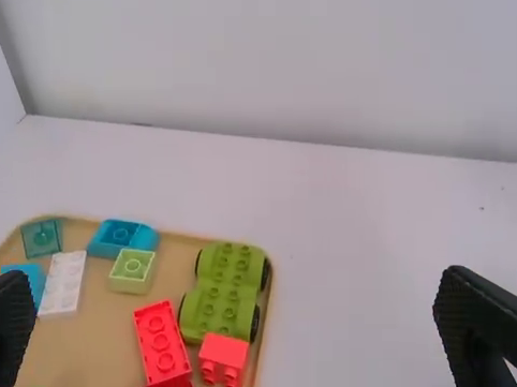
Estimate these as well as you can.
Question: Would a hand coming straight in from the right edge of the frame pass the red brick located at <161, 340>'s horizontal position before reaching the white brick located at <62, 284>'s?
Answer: yes

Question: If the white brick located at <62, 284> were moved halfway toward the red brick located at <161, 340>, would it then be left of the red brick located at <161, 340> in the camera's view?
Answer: yes

